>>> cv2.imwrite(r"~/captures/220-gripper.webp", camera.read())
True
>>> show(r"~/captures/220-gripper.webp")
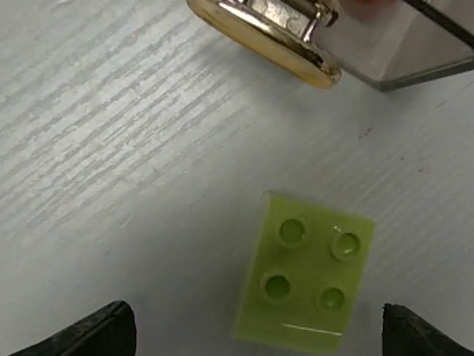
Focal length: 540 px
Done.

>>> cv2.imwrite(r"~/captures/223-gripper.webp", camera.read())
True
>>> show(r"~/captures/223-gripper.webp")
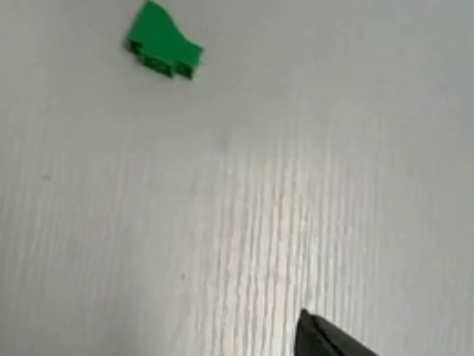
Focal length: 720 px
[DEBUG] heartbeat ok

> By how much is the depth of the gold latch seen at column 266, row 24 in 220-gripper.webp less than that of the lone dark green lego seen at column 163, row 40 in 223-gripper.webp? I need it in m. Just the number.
0.188
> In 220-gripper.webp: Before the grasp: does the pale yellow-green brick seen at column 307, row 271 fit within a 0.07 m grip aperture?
Yep.
